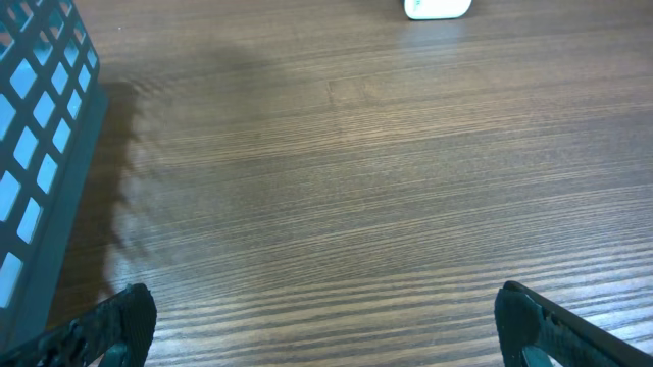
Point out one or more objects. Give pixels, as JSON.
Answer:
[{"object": "grey mesh basket", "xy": [46, 153]}, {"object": "scanner", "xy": [439, 8]}]

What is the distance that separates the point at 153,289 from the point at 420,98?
0.948 ft

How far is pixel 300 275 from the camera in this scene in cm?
22.2

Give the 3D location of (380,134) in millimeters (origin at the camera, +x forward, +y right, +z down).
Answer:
(306, 48, -46)

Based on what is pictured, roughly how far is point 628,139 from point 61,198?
466 millimetres

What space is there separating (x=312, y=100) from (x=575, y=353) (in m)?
0.31

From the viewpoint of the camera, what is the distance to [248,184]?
10.69 inches

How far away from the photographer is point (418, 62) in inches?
14.90

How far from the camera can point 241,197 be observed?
0.864ft

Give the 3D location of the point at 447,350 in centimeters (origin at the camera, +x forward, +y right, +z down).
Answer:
(19.2, 7.0, 9.7)

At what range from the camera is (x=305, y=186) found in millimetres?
269

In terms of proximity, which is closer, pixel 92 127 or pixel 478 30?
pixel 92 127

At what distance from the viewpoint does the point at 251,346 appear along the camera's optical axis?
19.6 cm

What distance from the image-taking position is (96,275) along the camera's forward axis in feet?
0.73

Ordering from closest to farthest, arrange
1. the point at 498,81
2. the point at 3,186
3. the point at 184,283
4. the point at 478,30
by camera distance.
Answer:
1. the point at 3,186
2. the point at 184,283
3. the point at 498,81
4. the point at 478,30

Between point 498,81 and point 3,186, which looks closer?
point 3,186

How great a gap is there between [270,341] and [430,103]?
0.26m

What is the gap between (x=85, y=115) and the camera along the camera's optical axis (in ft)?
0.91
